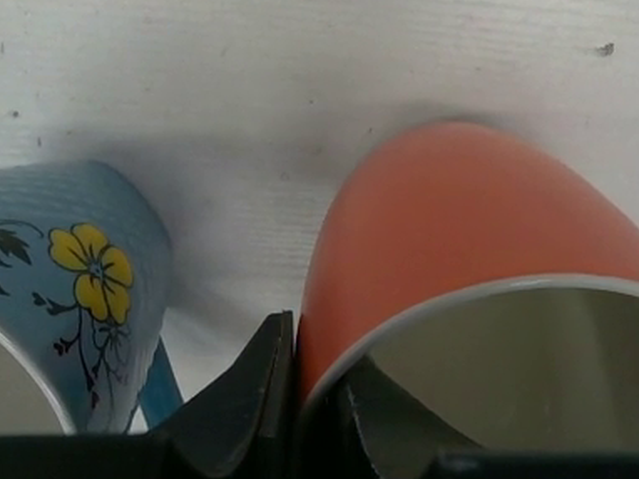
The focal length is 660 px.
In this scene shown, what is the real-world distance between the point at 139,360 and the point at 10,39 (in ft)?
0.34

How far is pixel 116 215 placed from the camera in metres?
0.18

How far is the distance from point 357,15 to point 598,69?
69 millimetres

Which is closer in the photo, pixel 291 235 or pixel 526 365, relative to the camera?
pixel 526 365

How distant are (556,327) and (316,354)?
80 millimetres

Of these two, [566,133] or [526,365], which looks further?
[566,133]

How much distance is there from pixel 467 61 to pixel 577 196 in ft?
0.25

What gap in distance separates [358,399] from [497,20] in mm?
127

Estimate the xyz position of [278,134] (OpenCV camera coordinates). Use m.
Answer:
(-0.012, -0.031, 0.197)

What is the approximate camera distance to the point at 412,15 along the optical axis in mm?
181

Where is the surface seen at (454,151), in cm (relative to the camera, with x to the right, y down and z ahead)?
(3.0, -2.0, 14.7)

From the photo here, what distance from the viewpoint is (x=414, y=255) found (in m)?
0.11

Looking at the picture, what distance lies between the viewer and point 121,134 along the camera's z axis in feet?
0.66

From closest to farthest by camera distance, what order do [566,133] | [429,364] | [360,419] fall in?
[360,419] < [429,364] < [566,133]

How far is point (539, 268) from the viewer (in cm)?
9.4

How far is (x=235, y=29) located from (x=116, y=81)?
1.55 inches

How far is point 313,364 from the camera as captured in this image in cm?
10.8

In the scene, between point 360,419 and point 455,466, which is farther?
point 360,419

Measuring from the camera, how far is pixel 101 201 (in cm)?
17.8

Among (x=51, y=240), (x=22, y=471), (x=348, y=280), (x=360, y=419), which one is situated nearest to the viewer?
(x=22, y=471)

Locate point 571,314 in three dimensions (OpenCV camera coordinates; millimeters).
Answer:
(61, 18, 160)

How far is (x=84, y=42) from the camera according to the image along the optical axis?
0.19 m

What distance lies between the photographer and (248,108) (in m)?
0.20
